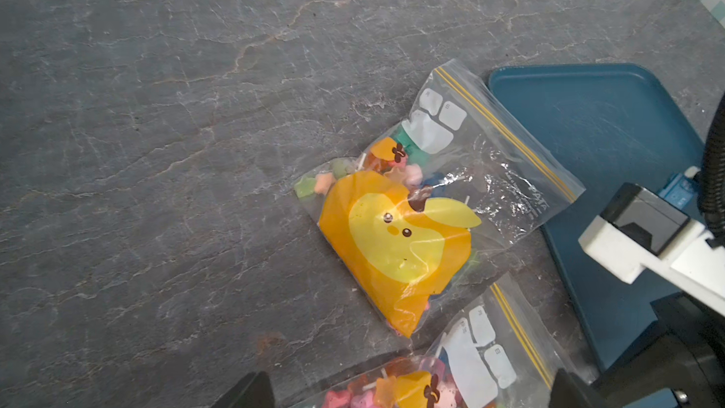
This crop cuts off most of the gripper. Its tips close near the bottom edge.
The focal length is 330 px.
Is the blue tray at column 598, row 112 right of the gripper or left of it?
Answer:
right
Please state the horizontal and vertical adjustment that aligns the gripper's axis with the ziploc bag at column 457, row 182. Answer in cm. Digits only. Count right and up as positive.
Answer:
[4.3, -2.6]
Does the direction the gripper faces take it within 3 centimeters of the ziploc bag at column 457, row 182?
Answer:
Nope
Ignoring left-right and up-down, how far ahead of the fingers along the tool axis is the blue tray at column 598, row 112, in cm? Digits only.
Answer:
37.0
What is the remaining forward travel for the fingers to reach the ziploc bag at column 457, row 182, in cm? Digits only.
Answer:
20.4
